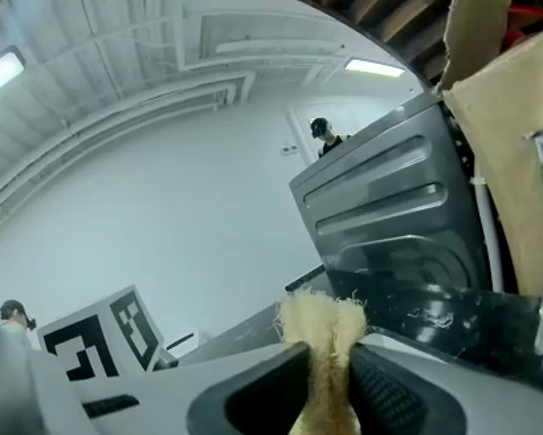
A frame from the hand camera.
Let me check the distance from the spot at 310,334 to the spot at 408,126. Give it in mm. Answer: Roughly 389 mm in a straight line.
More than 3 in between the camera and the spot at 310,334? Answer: Yep.
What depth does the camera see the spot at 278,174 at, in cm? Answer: Around 222.7 cm.
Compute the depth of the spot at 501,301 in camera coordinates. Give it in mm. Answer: The camera is 114 mm from the spot at 501,301.
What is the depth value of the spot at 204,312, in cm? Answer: I'd estimate 185.9 cm.
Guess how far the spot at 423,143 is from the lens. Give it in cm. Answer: Its depth is about 29.2 cm.
